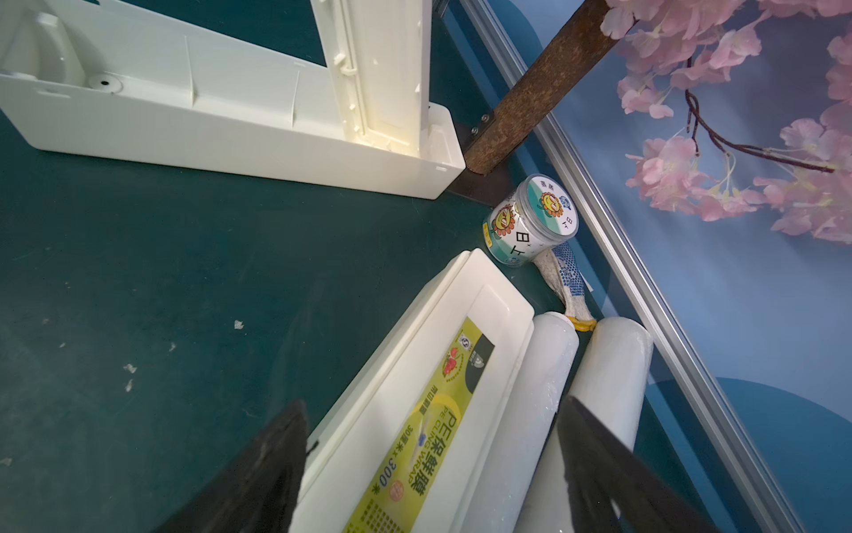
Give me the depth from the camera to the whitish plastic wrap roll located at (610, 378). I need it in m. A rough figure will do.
0.34 meters
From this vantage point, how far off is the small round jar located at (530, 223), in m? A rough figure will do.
0.34 meters
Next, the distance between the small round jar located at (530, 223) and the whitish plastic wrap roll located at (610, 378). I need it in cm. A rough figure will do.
19 centimeters
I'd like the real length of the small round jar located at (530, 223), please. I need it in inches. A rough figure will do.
4 inches
